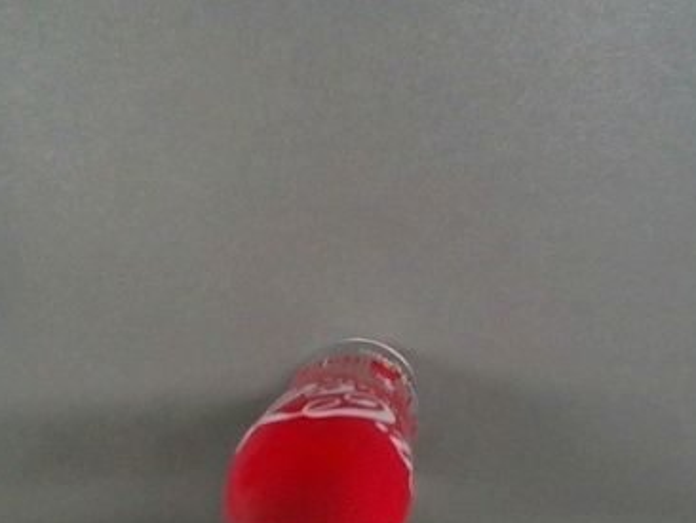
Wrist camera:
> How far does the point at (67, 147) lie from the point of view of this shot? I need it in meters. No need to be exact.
Maybe 0.30 meters.
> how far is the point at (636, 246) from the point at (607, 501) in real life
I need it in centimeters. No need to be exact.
About 10 centimeters, straight-line.
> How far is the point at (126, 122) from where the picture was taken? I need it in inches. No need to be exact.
Close to 12 inches.
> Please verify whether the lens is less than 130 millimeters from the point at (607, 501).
no
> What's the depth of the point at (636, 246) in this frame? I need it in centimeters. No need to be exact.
The depth is 28 centimeters.
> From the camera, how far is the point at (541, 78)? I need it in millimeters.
About 282 millimeters from the camera.
